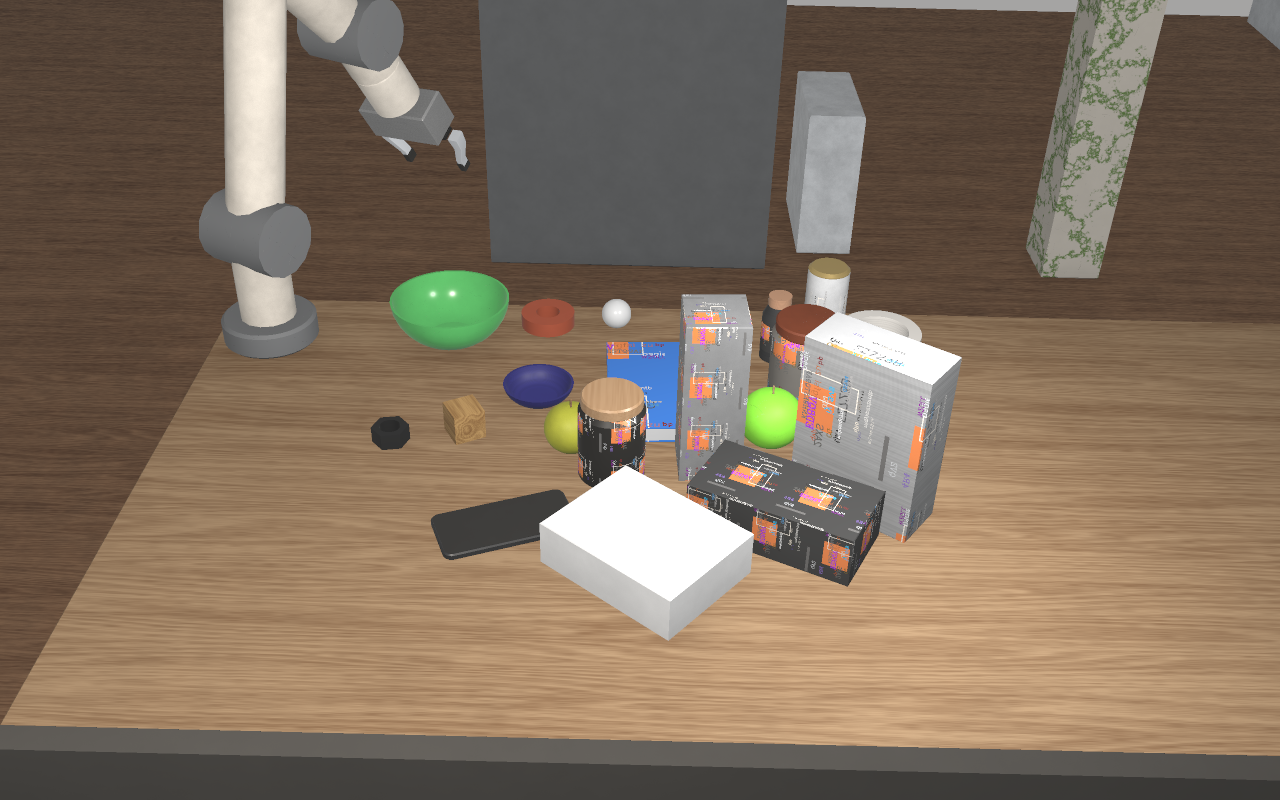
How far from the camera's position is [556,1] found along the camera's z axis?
322.2cm

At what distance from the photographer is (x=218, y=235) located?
157.1 cm

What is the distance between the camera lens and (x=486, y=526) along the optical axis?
1356 mm

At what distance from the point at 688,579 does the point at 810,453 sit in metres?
0.242

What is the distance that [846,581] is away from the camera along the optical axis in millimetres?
1297

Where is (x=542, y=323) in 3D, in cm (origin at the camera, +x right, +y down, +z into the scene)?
(-13.0, -10.2, 169.2)

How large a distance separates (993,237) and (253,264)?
2.777 m

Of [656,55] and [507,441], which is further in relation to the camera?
[656,55]

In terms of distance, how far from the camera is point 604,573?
125.3cm

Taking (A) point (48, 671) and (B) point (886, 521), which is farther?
(B) point (886, 521)

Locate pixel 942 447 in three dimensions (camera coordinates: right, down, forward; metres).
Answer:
(0.322, 0.051, 1.346)

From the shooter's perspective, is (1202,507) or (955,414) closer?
(1202,507)

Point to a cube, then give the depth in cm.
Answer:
[464, 419], 147.8 cm

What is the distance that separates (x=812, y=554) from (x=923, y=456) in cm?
15.3

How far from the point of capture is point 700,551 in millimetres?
1261

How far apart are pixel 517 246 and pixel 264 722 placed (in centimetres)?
258.0

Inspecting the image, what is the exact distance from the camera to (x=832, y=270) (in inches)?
62.58

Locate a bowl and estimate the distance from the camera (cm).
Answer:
(450, 308), 173.2 cm

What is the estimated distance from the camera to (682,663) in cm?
120.6
